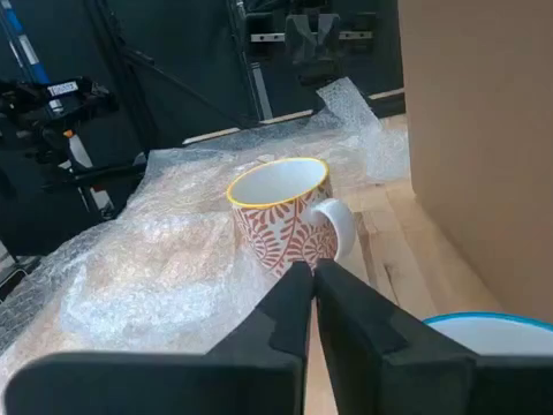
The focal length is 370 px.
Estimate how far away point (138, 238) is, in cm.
51.8
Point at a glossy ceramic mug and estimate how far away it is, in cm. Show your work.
Location: (295, 225)
Endpoints: (241, 231), (337, 199)
Apparent size = sqrt((337 - 241)^2 + (231 - 199)^2) = 101 px
True size ≈ 7.7 cm
Distance from the camera = focal length * true size / apparent size = 370 * 7.7 / 101 = 28.2 cm
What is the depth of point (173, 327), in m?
0.310
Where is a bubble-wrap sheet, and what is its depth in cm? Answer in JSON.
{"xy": [121, 288], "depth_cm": 36.3}
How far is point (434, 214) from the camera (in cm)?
36.1
